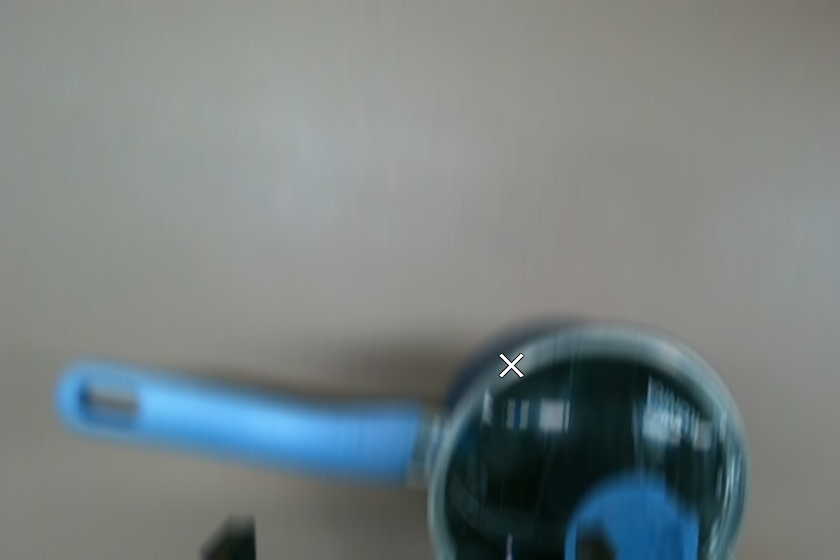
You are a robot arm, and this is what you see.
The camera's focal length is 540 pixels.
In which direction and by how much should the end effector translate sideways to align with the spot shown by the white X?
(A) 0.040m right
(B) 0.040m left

(A)

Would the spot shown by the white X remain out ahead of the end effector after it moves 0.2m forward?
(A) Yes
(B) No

(B)

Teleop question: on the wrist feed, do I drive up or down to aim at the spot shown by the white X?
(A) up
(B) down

(A)

